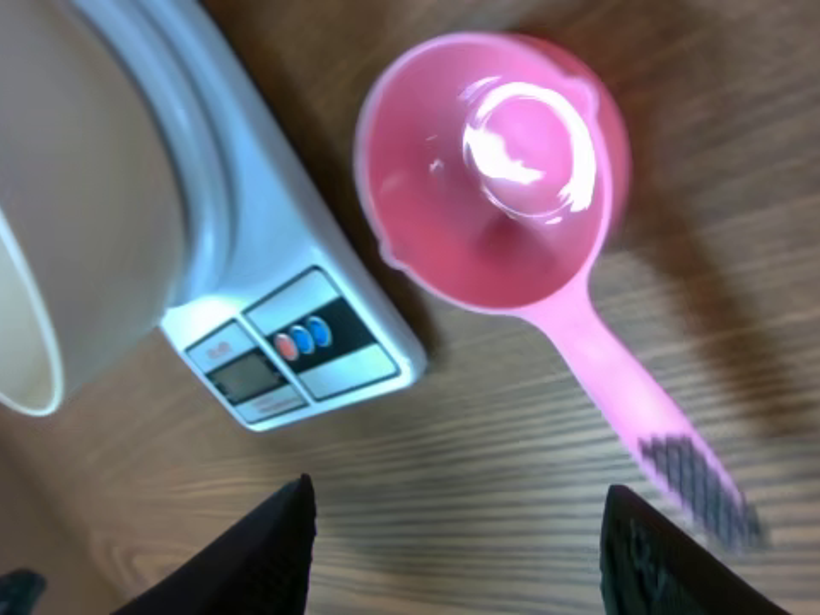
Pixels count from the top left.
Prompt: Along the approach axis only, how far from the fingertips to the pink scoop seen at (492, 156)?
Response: Close to 9.6 centimeters.

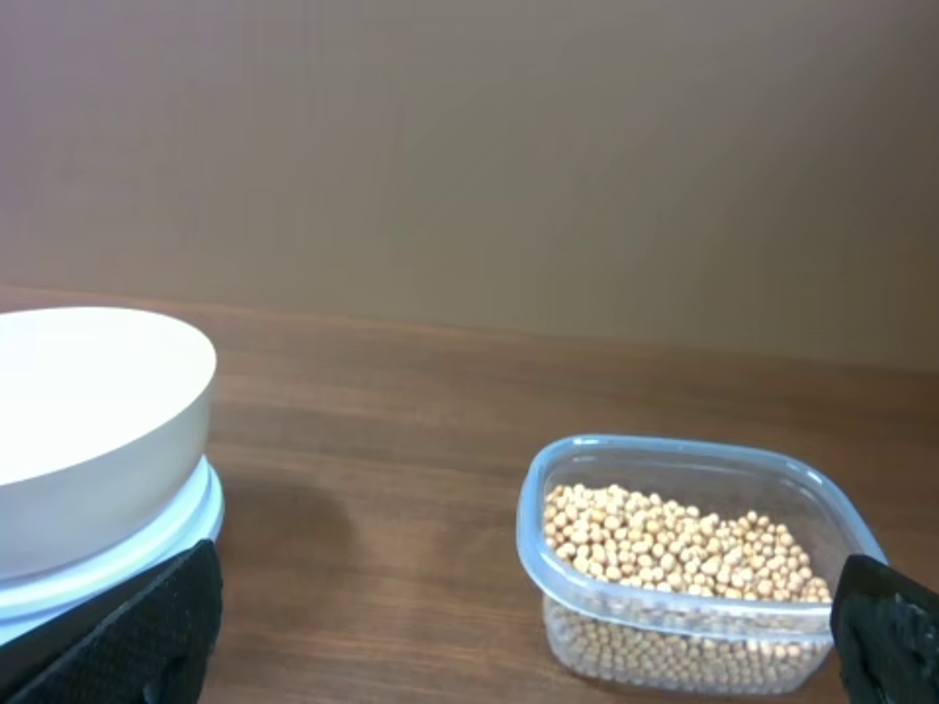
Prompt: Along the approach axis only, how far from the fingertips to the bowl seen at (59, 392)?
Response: Close to 24.2 centimeters.

